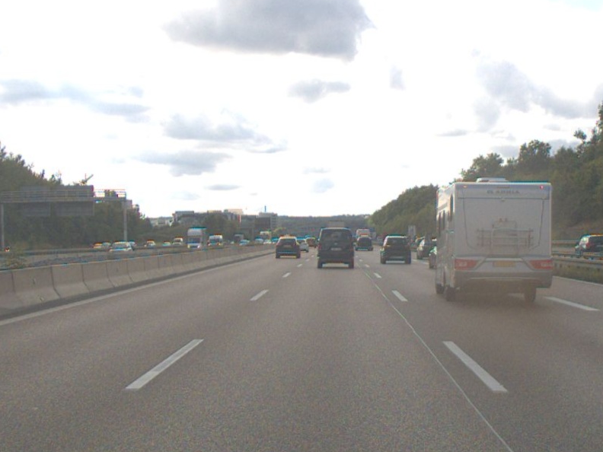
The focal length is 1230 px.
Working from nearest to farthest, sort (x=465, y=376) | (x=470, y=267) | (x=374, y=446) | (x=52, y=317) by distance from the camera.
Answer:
(x=374, y=446), (x=465, y=376), (x=52, y=317), (x=470, y=267)

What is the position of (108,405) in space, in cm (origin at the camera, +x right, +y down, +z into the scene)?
(-173, 153, 1112)

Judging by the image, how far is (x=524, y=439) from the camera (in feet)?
30.2

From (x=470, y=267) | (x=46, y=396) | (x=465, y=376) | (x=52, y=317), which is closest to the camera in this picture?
(x=46, y=396)

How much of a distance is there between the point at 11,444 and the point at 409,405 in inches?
146

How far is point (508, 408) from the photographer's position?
10.9m

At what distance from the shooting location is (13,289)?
1031 inches

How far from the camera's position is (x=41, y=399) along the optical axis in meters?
11.6

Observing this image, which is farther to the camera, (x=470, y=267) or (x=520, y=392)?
(x=470, y=267)

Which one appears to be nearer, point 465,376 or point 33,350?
point 465,376

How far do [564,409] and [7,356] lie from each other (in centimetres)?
771

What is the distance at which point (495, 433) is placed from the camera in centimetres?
950

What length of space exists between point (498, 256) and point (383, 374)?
44.9ft

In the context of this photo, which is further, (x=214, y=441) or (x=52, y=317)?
(x=52, y=317)

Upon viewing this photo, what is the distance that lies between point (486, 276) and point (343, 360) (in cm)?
1238

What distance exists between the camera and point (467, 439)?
30.4 feet

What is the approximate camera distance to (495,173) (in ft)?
94.7

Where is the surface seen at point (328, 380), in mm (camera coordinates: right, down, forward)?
(287, 1563, 13077)

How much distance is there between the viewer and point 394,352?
635 inches

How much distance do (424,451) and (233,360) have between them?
6604 millimetres

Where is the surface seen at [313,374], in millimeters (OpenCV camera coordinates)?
(128, 1557, 13479)

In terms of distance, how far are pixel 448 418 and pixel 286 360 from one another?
513cm

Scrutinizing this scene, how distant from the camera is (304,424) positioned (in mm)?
9926
